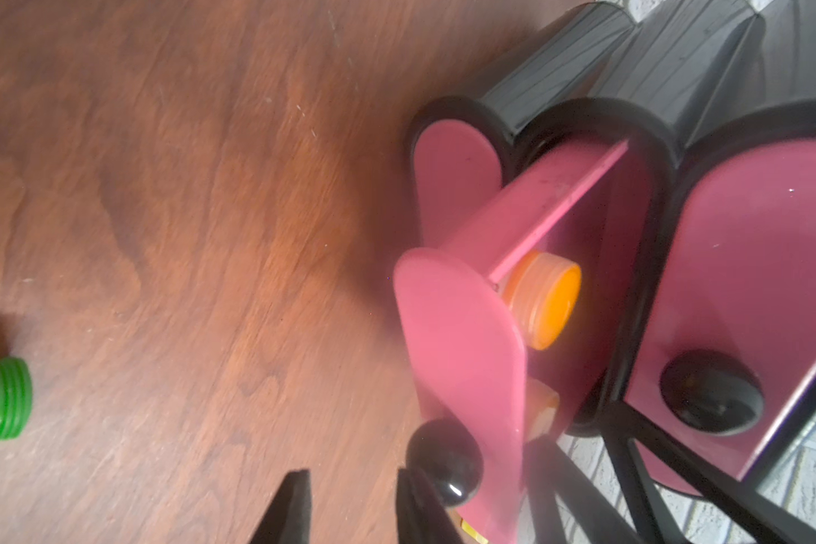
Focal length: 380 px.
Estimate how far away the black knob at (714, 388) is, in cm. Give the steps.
Physical size ≈ 3.1 cm
Edges: (696, 429), (729, 355)
Size in pixels = √((729 − 696)² + (429 − 355)²) = 81 px
Distance from the camera = focal length × physical size ÷ size in pixels = 380 × 3.1 ÷ 81 = 14.5 cm
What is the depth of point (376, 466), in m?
0.29
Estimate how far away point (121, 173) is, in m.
0.12
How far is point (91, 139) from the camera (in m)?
0.11
